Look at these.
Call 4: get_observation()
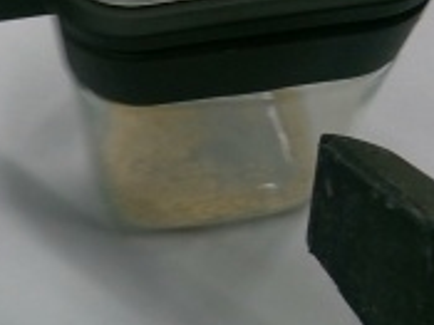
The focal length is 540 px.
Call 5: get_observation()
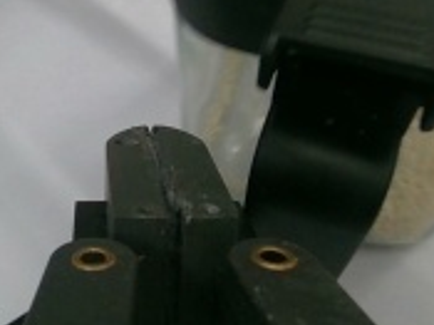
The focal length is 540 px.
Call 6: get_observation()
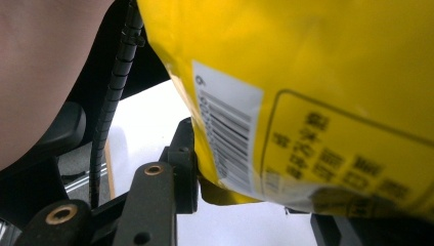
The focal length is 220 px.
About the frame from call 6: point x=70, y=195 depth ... 107.1 cm
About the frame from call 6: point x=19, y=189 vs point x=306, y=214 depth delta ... 7.5 cm
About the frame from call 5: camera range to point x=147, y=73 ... 18.0 cm
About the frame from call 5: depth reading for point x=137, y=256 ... 7.5 cm
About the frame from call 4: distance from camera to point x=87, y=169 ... 17.3 cm
